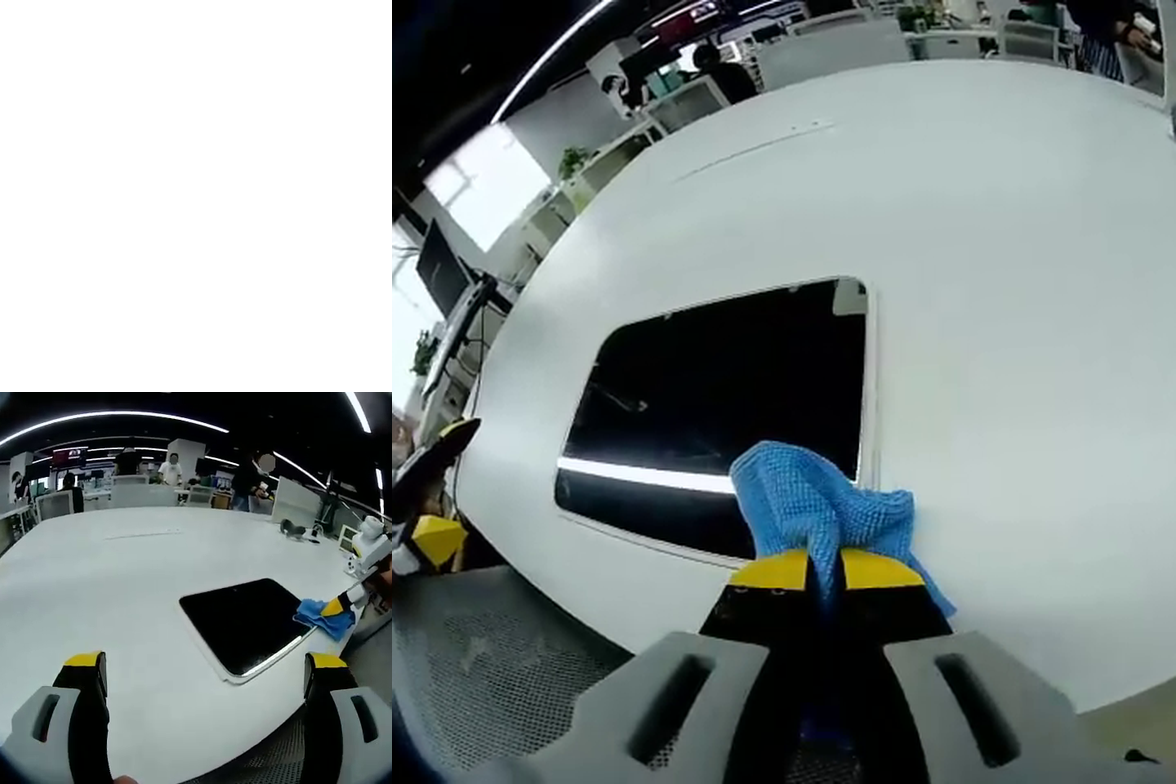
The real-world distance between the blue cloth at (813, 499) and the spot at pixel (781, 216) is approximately 9.8 in.
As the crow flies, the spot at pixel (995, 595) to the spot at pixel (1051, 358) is 4.4 in.
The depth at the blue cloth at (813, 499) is 4.2 in.
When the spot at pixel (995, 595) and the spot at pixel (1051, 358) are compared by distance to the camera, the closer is the spot at pixel (995, 595).
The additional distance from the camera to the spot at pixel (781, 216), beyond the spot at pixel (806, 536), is 6.7 in.
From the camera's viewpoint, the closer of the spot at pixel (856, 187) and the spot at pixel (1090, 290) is the spot at pixel (1090, 290).
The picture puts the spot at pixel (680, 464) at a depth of 7.0 in.
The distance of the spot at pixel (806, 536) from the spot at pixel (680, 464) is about 3.9 in.
